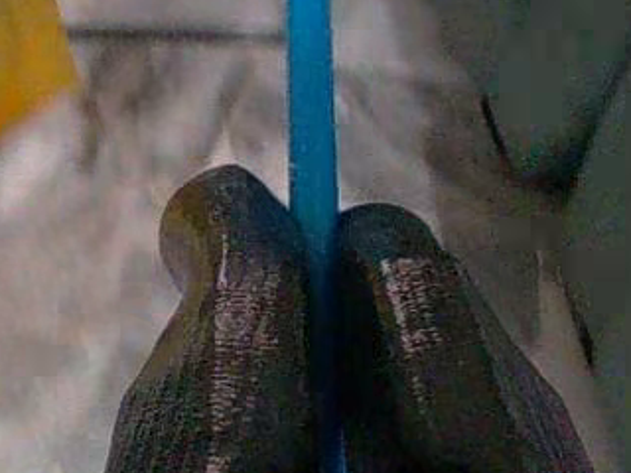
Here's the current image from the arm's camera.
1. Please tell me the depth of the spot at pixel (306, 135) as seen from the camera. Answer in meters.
About 0.097 meters from the camera.
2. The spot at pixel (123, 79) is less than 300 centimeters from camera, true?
Yes
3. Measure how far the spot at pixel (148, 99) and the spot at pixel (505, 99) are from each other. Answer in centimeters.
Best guess: 49.1 centimeters.
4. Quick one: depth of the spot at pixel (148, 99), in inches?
Roughly 44.8 inches from the viewpoint.
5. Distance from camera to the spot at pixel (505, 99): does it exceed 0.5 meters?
Yes
